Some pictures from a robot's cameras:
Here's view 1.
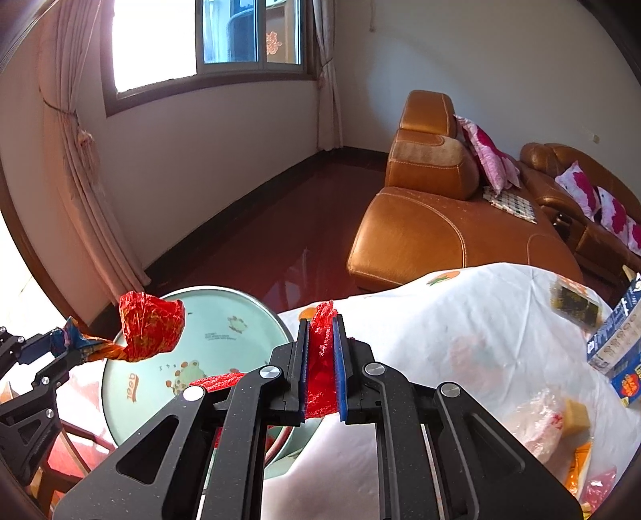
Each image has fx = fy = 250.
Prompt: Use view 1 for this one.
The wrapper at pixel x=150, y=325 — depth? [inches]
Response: ~7.1 inches

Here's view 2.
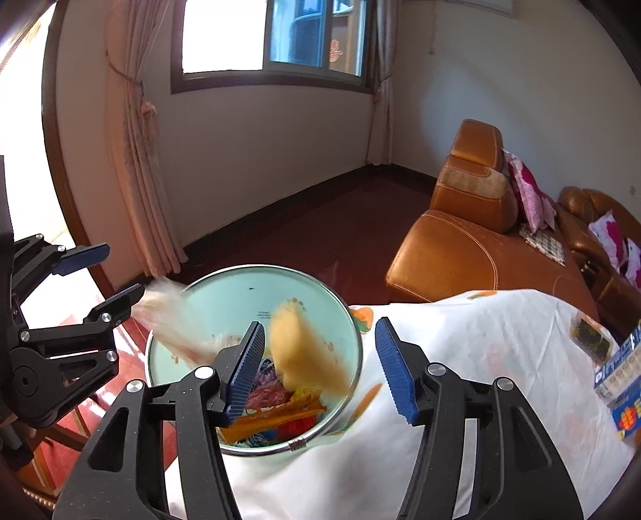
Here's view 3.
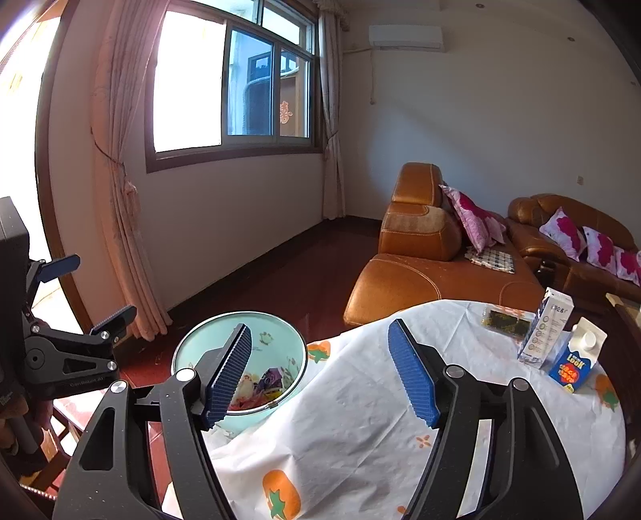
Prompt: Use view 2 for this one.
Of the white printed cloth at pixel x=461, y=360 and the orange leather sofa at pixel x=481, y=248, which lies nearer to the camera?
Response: the white printed cloth

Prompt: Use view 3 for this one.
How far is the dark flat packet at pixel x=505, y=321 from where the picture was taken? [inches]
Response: ~14.2 inches

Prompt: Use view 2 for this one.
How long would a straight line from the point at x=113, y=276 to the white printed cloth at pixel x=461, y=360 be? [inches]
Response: ~47.4 inches

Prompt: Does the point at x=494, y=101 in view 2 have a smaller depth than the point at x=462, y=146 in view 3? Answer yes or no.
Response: yes

